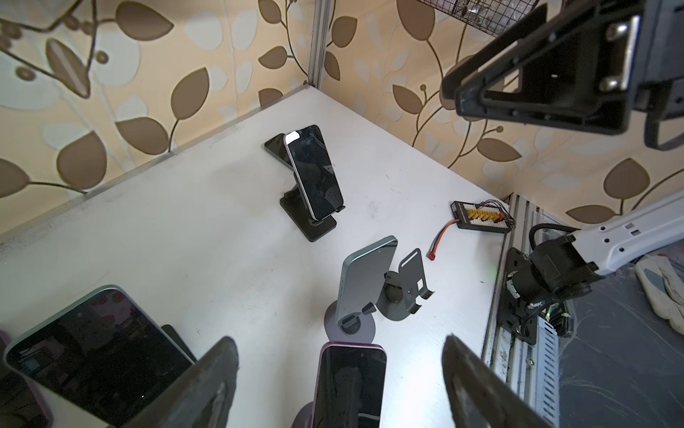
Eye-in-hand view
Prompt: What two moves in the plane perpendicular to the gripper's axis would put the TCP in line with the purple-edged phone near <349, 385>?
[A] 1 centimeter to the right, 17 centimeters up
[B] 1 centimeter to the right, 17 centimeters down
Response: B

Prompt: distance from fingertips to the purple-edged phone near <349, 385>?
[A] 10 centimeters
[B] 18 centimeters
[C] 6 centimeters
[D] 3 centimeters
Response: B

